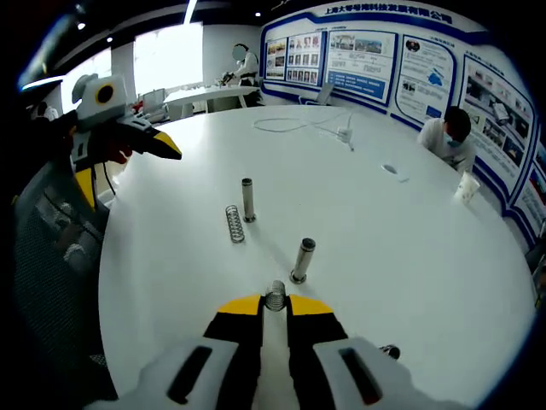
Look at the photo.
* **distant one of the point at (x=414, y=301), the point at (x=310, y=203):** the point at (x=310, y=203)
* **the point at (x=177, y=104) depth:** 59.8 inches
* **camera range to the point at (x=338, y=198):** 10.7 inches
* **farther one between the point at (x=384, y=272) and the point at (x=273, y=208):** the point at (x=273, y=208)
* **camera range to the point at (x=418, y=242):** 8.2 inches
* **the point at (x=177, y=104) distance from the point at (x=273, y=208):** 80.3 inches
